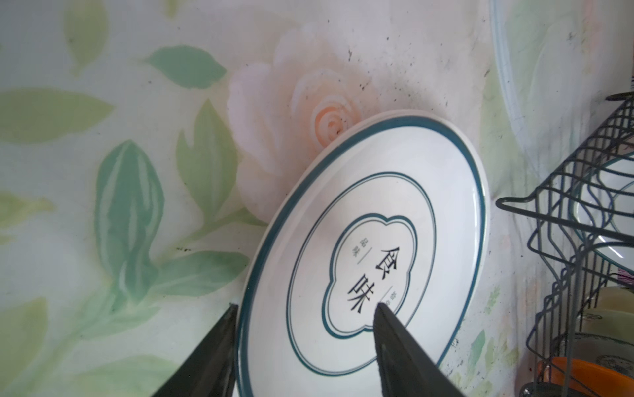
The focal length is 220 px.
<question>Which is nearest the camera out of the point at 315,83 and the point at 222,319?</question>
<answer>the point at 222,319</answer>
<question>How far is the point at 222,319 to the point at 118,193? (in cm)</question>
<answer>6.4 cm</answer>
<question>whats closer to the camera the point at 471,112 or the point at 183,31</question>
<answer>the point at 183,31</answer>
